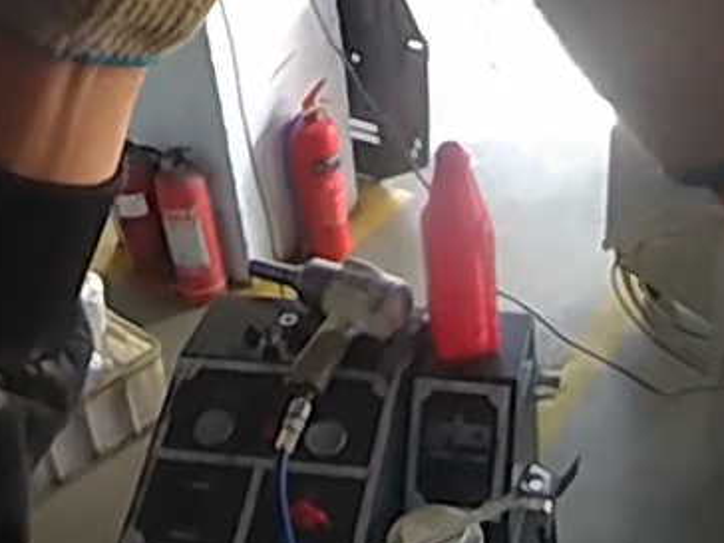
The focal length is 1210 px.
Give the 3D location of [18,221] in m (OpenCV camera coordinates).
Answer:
(-0.093, -0.013, 0.329)

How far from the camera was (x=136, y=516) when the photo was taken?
4.473 feet

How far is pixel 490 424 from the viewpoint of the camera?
1.37 meters

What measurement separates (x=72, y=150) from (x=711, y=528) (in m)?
2.05

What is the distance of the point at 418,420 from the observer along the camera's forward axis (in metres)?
1.39

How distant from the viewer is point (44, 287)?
13.80 inches

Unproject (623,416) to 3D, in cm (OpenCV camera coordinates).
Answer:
(55.3, 30.7, 254.6)

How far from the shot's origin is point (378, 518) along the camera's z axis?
1.31m

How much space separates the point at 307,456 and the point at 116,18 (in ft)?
3.53

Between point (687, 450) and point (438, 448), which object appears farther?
point (687, 450)

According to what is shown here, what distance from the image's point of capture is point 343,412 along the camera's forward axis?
1375mm

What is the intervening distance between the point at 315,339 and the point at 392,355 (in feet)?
0.30

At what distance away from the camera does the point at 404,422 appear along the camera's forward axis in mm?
1382

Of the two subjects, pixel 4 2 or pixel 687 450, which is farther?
pixel 687 450

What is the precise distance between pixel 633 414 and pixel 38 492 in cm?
134.6

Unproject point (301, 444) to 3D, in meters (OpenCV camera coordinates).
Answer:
(-0.067, 0.192, 1.344)

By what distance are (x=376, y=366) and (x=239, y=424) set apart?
0.17 m

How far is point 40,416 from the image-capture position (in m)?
0.36

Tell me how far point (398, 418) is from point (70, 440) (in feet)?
5.34

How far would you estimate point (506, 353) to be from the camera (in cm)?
141.3

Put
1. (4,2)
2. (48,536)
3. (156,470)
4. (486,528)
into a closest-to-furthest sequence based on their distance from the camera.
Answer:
(4,2) → (486,528) → (156,470) → (48,536)

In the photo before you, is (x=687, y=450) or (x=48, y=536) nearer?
(x=687, y=450)

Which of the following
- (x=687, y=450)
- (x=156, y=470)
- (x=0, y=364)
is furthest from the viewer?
(x=687, y=450)
